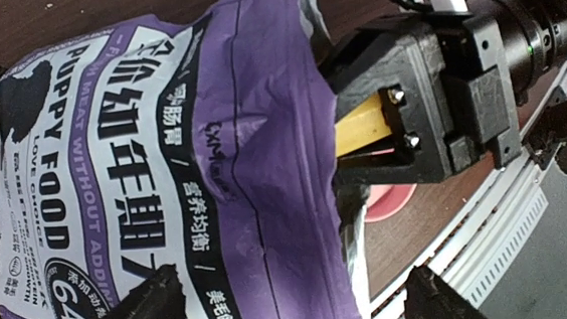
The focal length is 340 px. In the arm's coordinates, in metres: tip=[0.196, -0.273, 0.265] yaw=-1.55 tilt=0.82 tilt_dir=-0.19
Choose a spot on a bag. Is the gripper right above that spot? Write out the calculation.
Bag: at (156, 143)
Spot straight below the gripper: (267, 269)
Error right in the picture ≈ -0.054 m
Error up in the picture ≈ 0.054 m
Picture right, in the arm's axes = (cos(yaw), sin(yaw)) = (cos(-1.55), sin(-1.55)) = (0.021, -1.000)
Picture up, in the arm's axes = (-sin(yaw), cos(yaw)) = (1.000, 0.021)
Move = error right × picture right + error up × picture up = -0.054 × (0.021, -1.000) + 0.054 × (1.000, 0.021) = (0.053, 0.055) m
Target = tip + move = (0.196, -0.273) + (0.053, 0.055) = (0.249, -0.218) m
Length of the move = √(0.053² + 0.055²) = 0.076 m
Lined up (within 0.02 m)? 0.076 ≥ 0.02, so no
